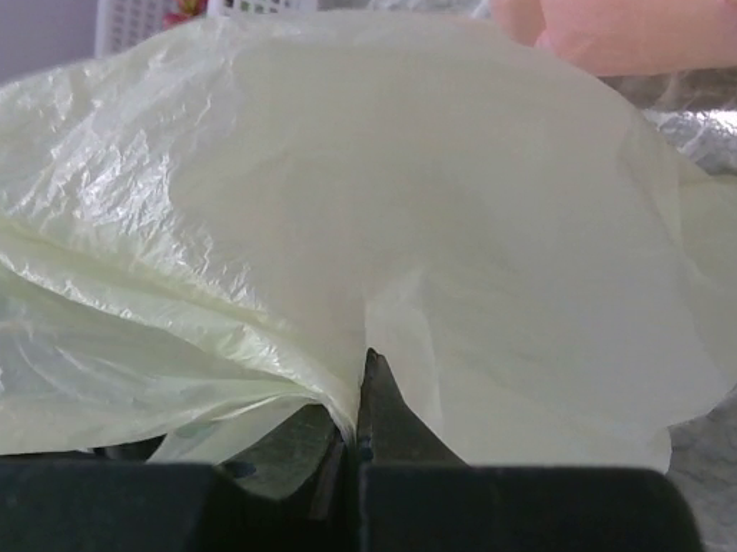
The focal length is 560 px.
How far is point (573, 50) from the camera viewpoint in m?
0.222

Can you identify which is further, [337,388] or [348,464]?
[337,388]

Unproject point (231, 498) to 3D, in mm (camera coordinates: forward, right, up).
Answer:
(38, -9, -15)

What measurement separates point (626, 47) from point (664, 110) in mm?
77

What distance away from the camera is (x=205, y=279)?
153 millimetres

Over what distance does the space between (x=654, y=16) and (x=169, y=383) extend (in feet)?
0.618

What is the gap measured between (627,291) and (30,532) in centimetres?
22.5

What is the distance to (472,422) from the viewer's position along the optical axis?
181 millimetres

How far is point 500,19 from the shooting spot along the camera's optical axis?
0.876 ft

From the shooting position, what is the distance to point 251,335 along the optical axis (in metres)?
0.148

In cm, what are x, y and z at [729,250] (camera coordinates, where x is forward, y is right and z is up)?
(24.0, 15.7, 1.1)

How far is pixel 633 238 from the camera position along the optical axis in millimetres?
222

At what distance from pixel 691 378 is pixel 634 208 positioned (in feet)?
0.257

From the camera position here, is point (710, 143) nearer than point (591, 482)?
No

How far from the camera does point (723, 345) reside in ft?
0.775

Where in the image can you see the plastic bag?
(417,199)

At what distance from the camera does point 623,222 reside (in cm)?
22.1

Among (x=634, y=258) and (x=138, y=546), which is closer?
(x=138, y=546)
